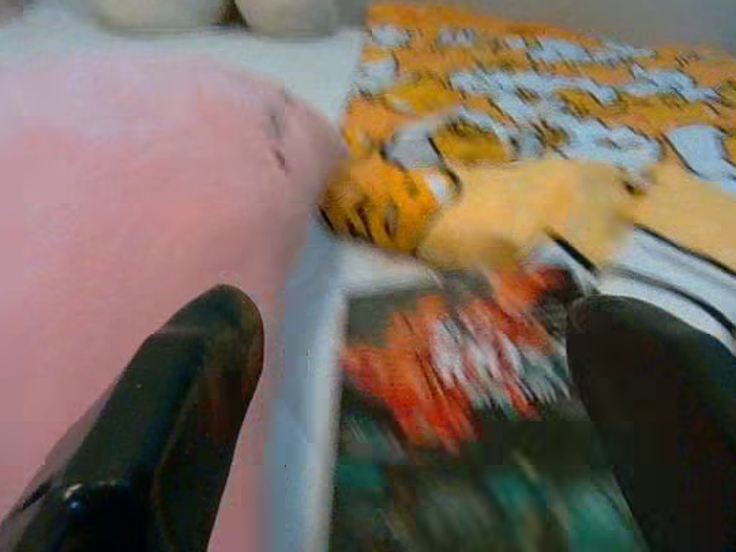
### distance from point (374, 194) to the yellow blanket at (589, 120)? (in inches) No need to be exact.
14 in.

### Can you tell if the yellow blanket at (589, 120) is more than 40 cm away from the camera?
Yes.

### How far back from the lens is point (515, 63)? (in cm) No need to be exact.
88 cm.

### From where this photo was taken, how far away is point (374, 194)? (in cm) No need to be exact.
43 cm.

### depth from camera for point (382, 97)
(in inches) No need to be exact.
28 in.

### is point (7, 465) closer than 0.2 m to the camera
Yes.

